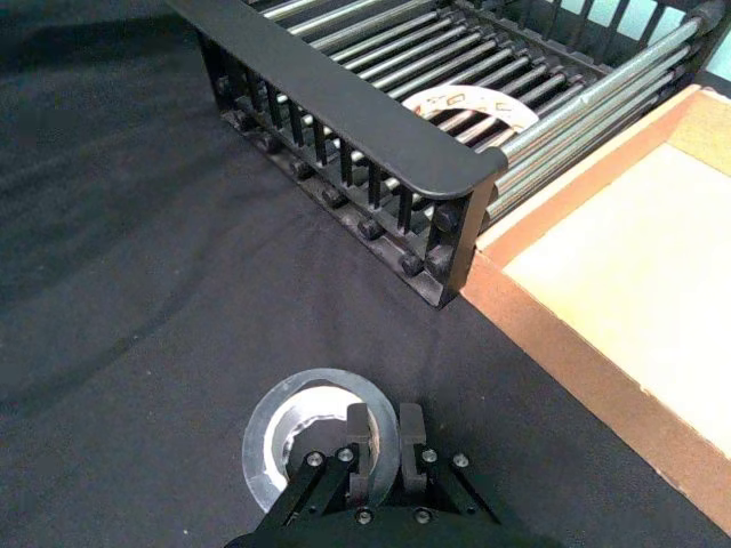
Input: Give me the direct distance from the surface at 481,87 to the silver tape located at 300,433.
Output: 10.4 in
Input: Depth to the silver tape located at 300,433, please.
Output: 7.2 in
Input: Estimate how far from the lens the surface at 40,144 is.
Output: 12.0 in
